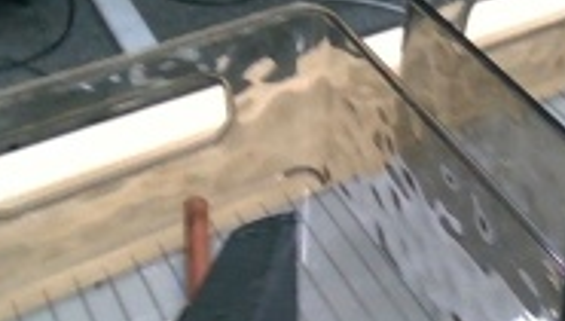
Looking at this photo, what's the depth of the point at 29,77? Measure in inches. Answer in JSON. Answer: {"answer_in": 52.6}
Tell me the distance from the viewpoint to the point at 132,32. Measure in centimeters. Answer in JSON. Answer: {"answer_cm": 139.9}
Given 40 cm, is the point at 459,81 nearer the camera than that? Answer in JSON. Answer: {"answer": true}
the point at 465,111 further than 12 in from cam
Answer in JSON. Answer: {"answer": false}
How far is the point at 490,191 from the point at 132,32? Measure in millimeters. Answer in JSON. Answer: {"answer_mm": 1305}
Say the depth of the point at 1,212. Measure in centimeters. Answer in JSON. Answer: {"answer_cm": 21.8}
